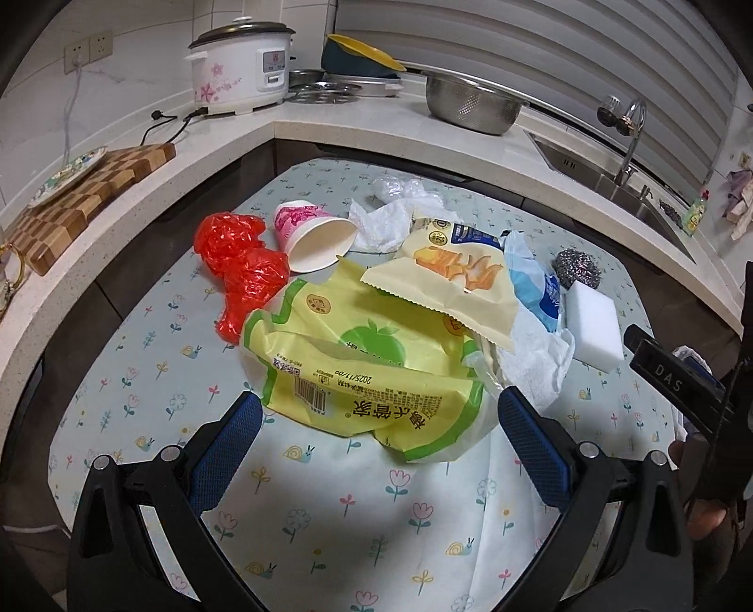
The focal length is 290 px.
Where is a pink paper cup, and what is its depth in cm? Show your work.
Position in the image: (312, 237)
Opposite edges: (278, 242), (353, 223)
Size in pixels = sqrt((353 - 278)^2 + (242 - 223)^2) = 77 px
True size: about 8.1 cm
Depth = focal length * true size / size in pixels = 290 * 8.1 / 77 = 30.5 cm
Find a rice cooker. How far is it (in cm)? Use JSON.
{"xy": [241, 73], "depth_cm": 40.8}
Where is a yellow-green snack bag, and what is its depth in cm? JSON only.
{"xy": [348, 358], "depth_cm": 15.5}
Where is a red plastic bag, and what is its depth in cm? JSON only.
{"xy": [252, 270], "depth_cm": 22.8}
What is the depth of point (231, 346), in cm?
23.4
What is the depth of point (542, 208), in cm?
45.1
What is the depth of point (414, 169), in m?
0.484
